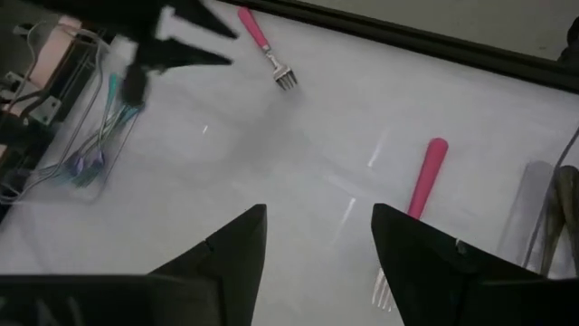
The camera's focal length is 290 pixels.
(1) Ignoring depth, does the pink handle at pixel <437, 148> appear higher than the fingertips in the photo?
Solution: yes
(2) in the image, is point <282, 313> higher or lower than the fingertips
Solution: lower
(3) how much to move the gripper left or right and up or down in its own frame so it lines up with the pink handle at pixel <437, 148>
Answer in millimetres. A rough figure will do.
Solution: right: 152 mm; down: 41 mm
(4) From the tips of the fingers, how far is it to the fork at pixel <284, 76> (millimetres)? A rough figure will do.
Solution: 336 mm
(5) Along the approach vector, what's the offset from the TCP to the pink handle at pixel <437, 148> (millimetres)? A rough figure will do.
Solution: 212 mm
